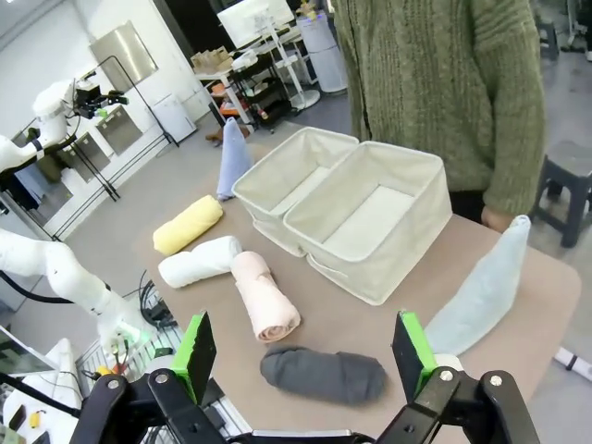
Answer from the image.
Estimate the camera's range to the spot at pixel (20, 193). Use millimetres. It's 3065 millimetres away.
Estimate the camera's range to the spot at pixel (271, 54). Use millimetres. It's 3083 millimetres away.
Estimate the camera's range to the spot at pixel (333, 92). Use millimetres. It's 3378 millimetres away.
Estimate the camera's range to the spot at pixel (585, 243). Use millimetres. It's 1289 millimetres away.
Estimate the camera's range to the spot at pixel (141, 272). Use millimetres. It's 2551 millimetres away.
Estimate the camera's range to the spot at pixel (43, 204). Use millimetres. It's 3502 millimetres away.
